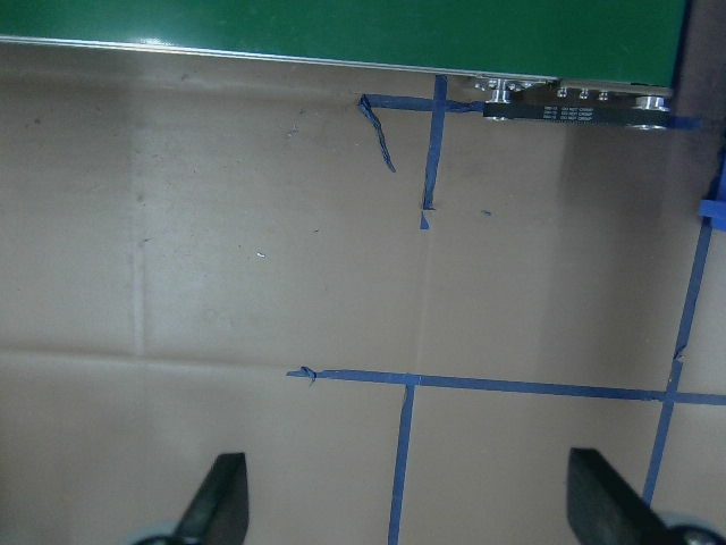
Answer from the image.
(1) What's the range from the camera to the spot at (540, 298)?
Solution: ~46.6 centimetres
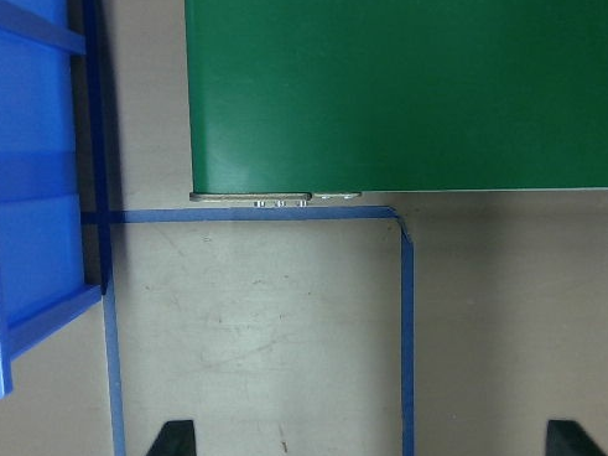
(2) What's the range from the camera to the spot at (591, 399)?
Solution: ~45.6 centimetres
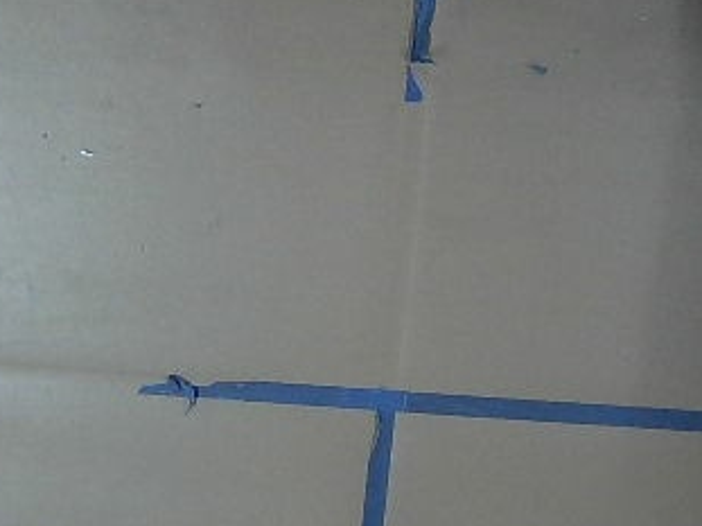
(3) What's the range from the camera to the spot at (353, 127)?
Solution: ~45.3 centimetres
